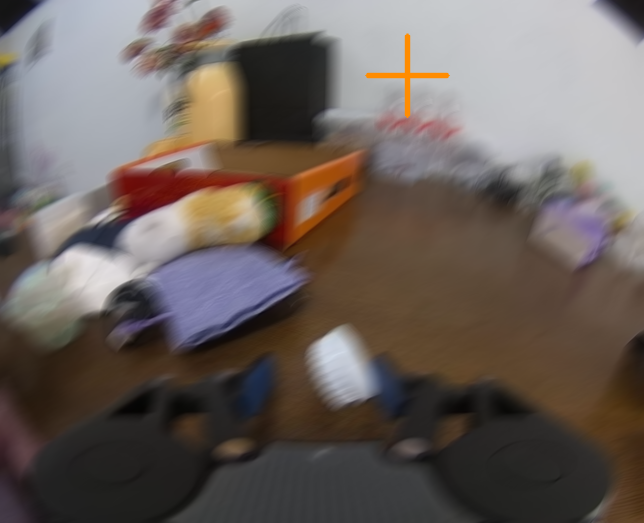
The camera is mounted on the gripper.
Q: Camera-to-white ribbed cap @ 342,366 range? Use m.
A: 0.129 metres
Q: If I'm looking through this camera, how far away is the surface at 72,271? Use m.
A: 0.205 metres
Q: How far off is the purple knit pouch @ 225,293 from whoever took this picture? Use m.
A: 0.189 metres
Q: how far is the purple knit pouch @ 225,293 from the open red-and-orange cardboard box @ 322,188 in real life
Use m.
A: 0.187 metres
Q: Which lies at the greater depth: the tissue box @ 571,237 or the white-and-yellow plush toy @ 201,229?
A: the tissue box
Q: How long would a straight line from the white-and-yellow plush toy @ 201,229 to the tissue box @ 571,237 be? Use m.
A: 0.474 metres
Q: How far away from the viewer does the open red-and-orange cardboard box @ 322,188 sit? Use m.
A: 0.322 metres
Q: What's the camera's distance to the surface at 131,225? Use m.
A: 0.217 metres
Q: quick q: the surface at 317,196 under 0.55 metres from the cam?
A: yes
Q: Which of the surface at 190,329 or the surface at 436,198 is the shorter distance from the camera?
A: the surface at 190,329
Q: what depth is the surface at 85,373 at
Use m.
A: 0.150 metres
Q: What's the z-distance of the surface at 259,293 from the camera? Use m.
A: 0.185 metres
